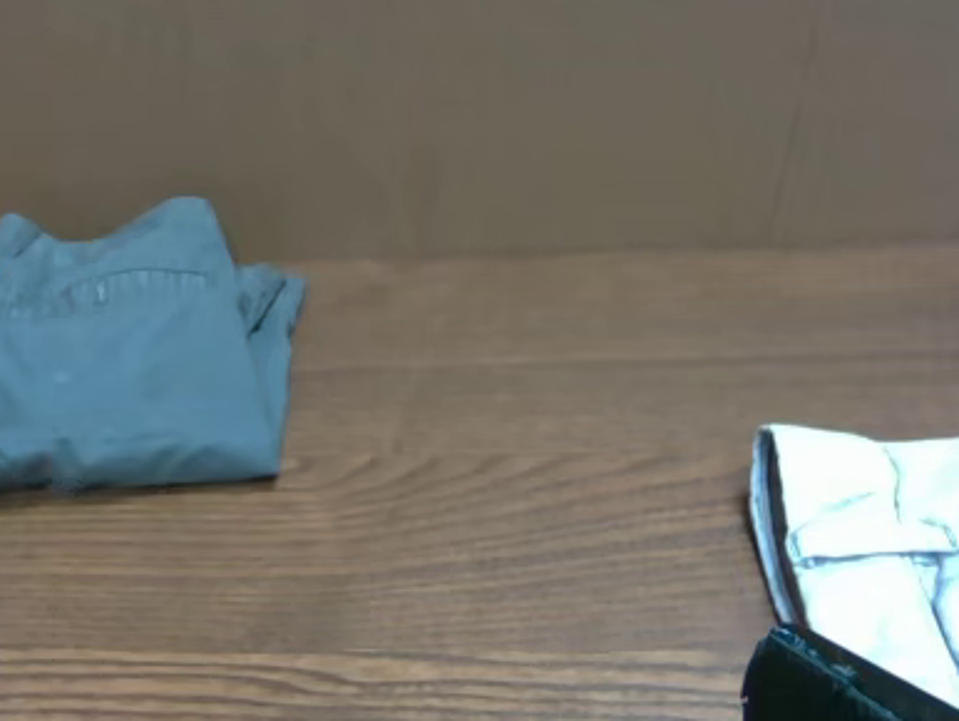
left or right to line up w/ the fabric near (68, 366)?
left
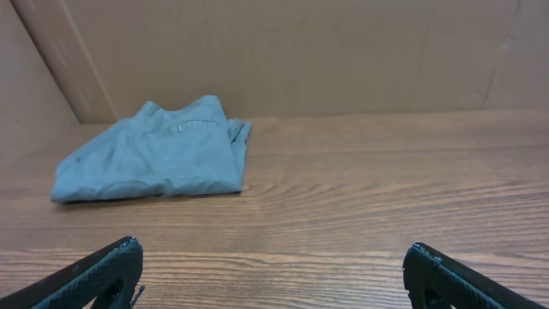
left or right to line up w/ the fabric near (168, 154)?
left
